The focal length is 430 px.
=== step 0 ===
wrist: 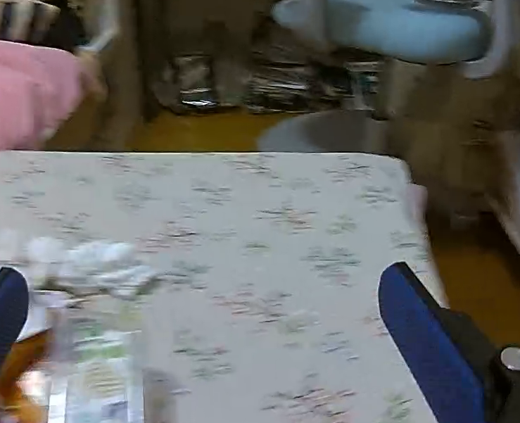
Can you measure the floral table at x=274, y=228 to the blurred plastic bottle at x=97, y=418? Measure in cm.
24.2 centimeters
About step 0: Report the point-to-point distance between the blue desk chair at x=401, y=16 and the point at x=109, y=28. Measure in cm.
80.4 centimeters
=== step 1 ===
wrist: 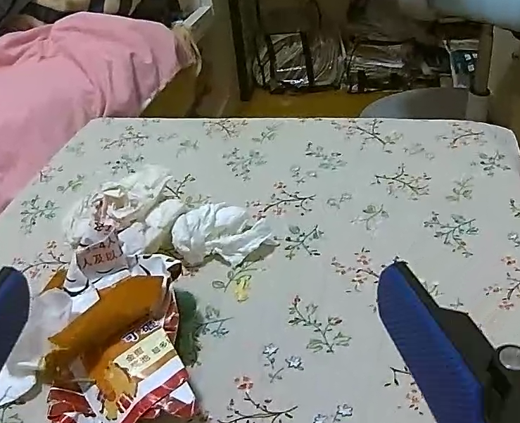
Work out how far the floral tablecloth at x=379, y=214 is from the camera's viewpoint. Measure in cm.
35.3 centimeters
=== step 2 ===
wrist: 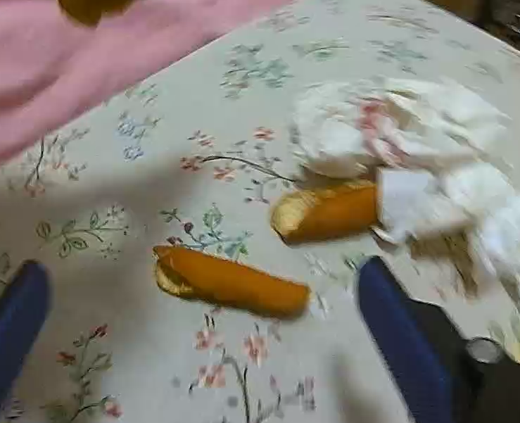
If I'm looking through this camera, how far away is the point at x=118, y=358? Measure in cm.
15.6 centimeters
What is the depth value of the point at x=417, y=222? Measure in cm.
18.3 centimeters
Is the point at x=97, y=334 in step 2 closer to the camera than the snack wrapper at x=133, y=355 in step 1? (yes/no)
yes
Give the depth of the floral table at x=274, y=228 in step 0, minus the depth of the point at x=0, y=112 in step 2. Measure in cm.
19.9 centimeters
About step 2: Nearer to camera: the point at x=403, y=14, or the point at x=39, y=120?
the point at x=39, y=120
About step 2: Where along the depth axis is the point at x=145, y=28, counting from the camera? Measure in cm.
26.1 centimeters
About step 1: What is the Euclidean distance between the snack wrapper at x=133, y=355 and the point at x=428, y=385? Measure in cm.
18.6 centimeters
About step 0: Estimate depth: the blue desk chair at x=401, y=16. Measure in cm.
61.1 centimeters
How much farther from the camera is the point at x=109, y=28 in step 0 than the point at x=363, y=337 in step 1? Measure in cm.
79.5 centimeters
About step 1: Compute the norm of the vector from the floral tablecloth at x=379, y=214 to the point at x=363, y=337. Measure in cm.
12.2 centimeters
